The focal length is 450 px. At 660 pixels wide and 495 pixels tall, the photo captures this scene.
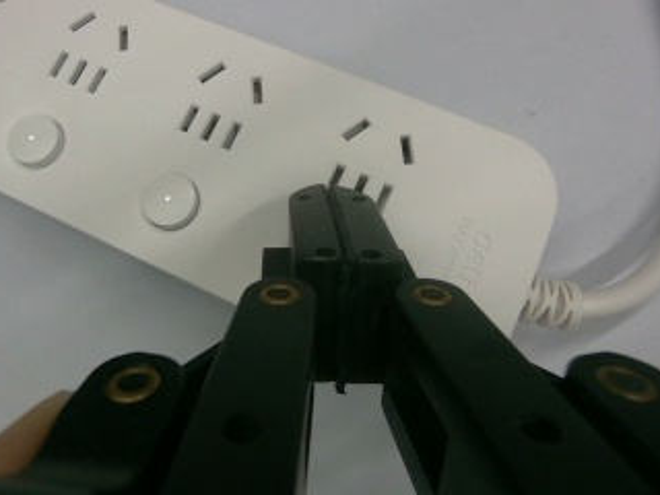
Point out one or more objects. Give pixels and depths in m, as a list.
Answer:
- round button (170, 199): 0.112 m
- power strip (168, 114): 0.118 m

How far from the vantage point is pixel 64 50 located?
122 mm

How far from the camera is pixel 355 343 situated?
0.274 feet

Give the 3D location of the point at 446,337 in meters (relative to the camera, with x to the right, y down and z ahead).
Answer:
(0.017, 0.013, 0.067)

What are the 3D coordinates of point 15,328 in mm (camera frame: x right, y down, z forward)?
(-102, 26, 136)

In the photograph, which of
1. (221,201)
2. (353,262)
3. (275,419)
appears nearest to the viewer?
(275,419)

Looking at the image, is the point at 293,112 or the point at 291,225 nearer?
the point at 291,225

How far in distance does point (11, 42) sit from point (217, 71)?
63mm

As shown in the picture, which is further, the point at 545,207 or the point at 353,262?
the point at 545,207

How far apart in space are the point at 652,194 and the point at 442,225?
0.266ft

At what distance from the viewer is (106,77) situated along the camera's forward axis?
4.74 inches

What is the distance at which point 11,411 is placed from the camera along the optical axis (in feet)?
0.428

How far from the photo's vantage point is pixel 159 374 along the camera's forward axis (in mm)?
60

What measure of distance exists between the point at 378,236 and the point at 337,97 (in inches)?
2.03

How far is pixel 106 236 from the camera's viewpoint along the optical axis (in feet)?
0.364

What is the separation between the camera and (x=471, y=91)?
0.508 feet

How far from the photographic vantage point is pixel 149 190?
0.112m
